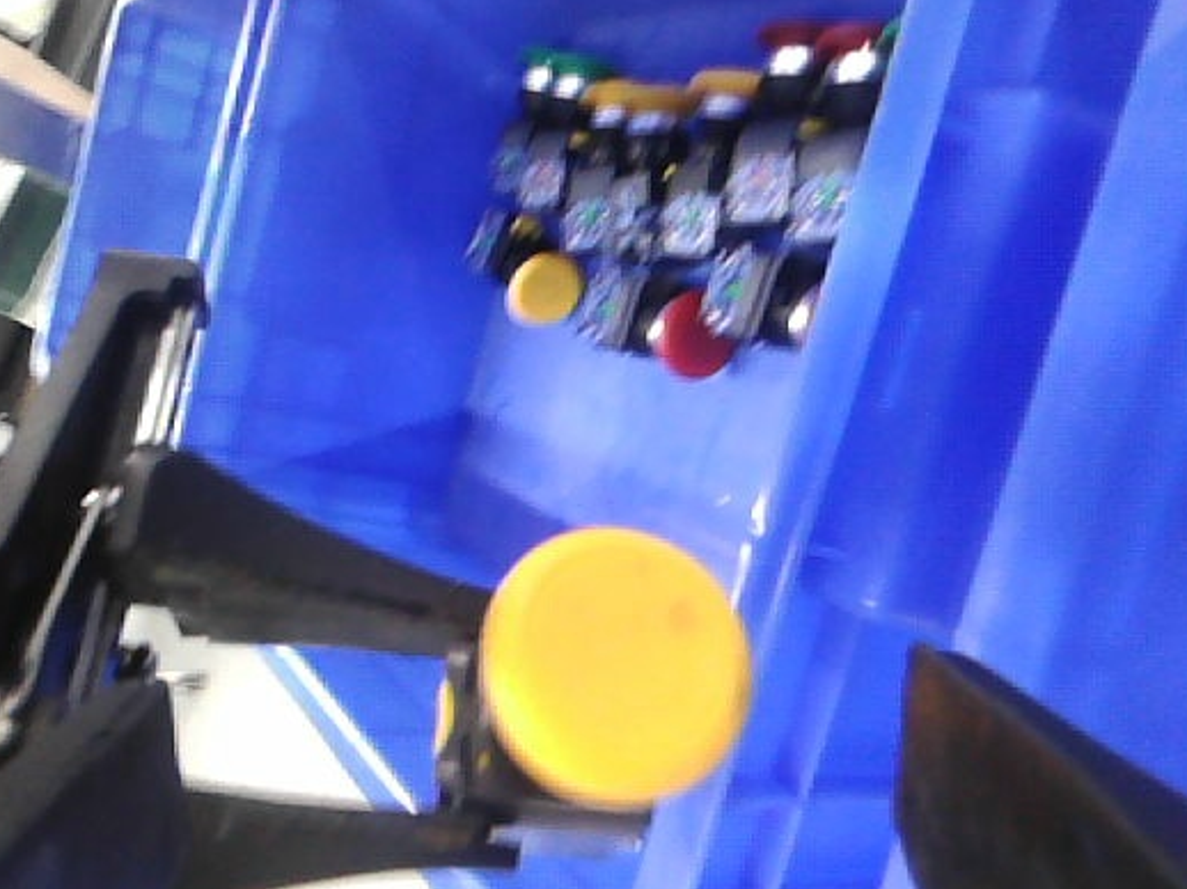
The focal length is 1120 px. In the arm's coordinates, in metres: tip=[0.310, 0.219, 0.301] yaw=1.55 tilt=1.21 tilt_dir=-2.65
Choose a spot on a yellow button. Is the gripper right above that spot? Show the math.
Yellow button: at (617, 661)
Spot straight below the gripper: (1038, 868)
Error right in the picture: about -0.013 m
Error up in the picture: about 0.021 m
Picture right, in the arm's axes = (cos(yaw), sin(yaw)) = (cos(1.55), sin(1.55)) = (0.021, 1.000)
Picture up, in the arm's axes = (-sin(yaw), cos(yaw)) = (-1.000, 0.021)
Move = error right * picture right + error up * picture up = -0.013 * (0.021, 1.000) + 0.021 * (-1.000, 0.021) = (-0.021, -0.013) m
Goal = tip + move = (0.310, 0.219) + (-0.021, -0.013) = (0.289, 0.206) m
Length of the move = sqrt((-0.021)^2 + (-0.013)^2) = 0.025 m
Lined up (within 0.02 m)? 0.025 >= 0.02, so no
